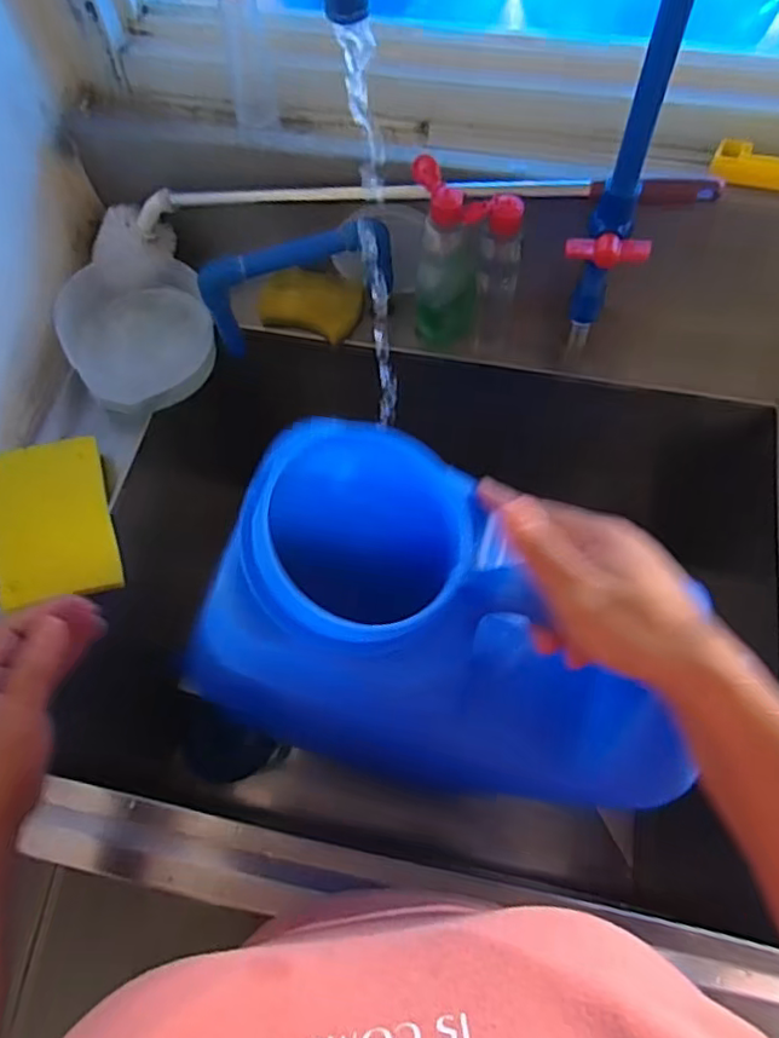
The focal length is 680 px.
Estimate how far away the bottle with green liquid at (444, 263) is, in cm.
63.6
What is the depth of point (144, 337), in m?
0.67
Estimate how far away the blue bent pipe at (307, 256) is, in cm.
65.1
